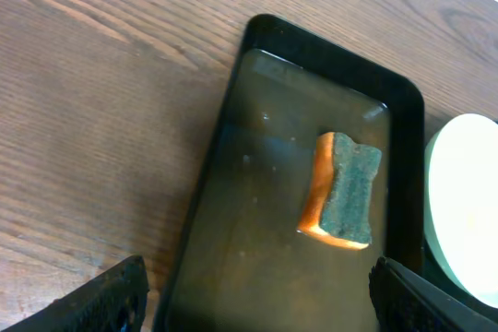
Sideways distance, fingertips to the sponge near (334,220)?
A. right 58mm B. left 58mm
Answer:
A
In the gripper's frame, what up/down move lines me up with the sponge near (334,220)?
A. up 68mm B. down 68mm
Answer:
B
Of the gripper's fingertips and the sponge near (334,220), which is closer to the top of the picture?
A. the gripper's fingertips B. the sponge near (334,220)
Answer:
B
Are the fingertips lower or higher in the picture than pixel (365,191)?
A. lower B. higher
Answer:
A
